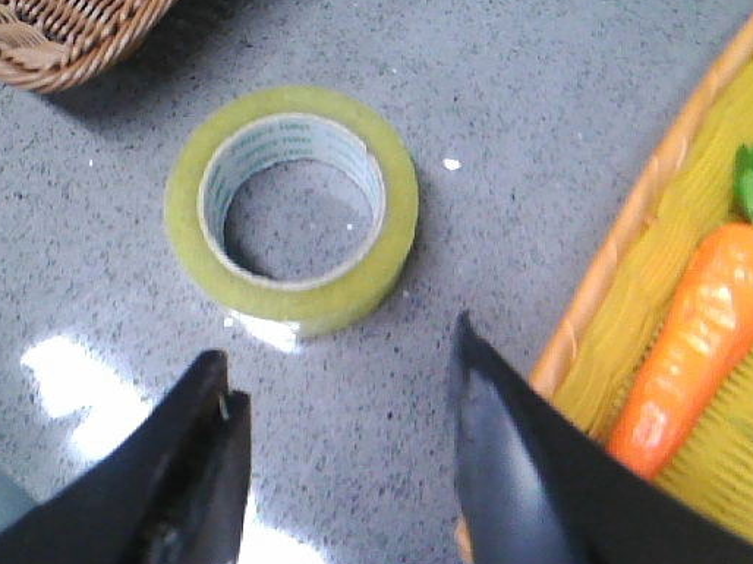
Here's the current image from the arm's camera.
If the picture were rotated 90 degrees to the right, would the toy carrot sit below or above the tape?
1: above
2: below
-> 2
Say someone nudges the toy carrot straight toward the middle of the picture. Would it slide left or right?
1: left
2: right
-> 1
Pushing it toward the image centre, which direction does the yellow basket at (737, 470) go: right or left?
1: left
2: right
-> 1
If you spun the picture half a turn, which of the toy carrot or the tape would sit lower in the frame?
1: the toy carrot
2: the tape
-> 2
